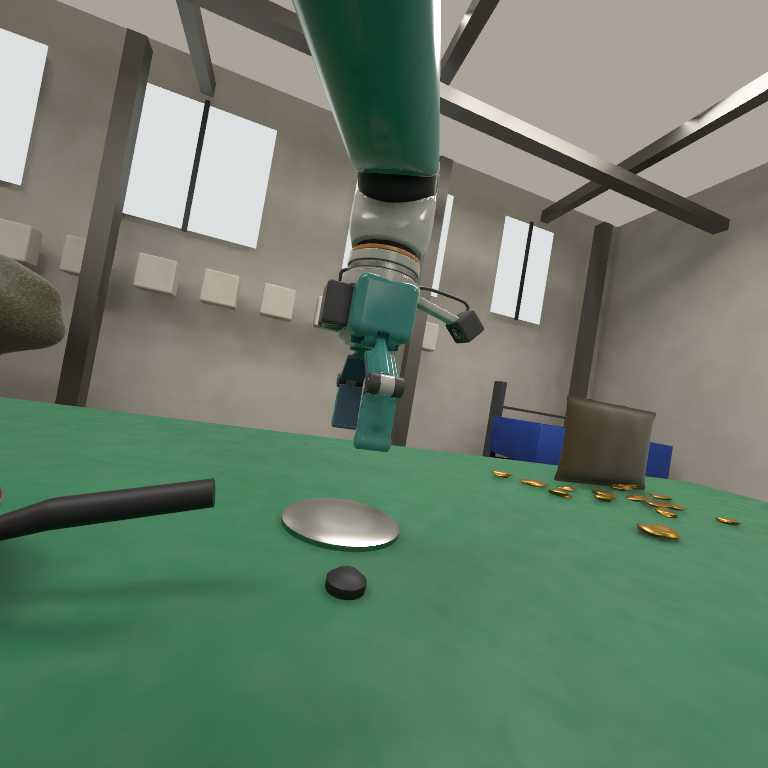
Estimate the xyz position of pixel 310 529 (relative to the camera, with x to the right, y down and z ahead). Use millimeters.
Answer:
(-83, 163, 390)

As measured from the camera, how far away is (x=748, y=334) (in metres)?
2.50

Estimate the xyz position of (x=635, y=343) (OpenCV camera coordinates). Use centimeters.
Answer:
(237.9, -38.3, 328.3)

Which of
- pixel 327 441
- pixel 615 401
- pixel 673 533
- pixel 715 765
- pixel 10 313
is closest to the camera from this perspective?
pixel 715 765

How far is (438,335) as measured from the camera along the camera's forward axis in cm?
310.7

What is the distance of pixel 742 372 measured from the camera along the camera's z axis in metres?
2.49

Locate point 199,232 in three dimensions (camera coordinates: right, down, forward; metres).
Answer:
(-1.308, -1.074, 2.461)

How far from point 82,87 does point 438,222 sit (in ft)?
8.31

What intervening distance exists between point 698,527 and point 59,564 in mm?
1067

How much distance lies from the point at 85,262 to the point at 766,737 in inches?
107.36

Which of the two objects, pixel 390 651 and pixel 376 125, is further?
pixel 390 651

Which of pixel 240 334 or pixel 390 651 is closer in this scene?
pixel 390 651

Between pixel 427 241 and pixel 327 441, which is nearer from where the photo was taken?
pixel 427 241

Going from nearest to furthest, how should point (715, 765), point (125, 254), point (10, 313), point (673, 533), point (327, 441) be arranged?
1. point (715, 765)
2. point (673, 533)
3. point (327, 441)
4. point (10, 313)
5. point (125, 254)

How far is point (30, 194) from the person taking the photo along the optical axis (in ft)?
7.32

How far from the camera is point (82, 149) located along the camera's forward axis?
2306 millimetres

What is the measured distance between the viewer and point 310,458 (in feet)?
2.57

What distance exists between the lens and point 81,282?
6.360ft

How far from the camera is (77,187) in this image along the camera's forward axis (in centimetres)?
230.4

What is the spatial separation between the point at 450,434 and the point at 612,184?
219.9 cm

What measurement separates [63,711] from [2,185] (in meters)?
3.34

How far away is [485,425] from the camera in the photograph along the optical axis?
3.27 m

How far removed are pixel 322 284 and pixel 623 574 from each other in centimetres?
269.7
